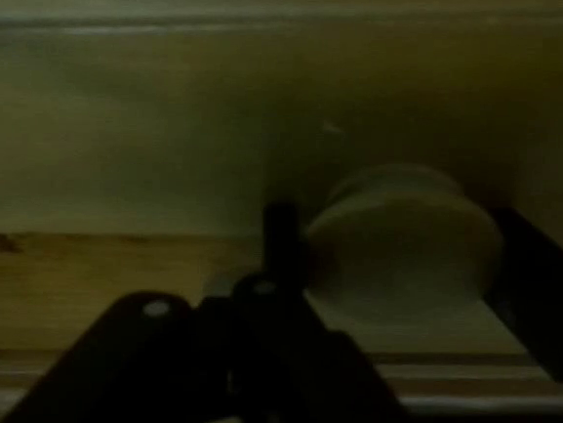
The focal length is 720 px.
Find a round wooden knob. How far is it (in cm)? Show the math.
Location: (402, 274)
Edge pixels: (302, 245), (502, 245)
Apparent size = 502 - 302 = 200 px
Physical size: about 3.9 cm
Distance = focal length * physical size / apparent size = 720 * 3.9 / 200 = 14.0 cm
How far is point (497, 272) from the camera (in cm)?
14.8
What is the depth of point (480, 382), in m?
0.203
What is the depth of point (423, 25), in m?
0.125
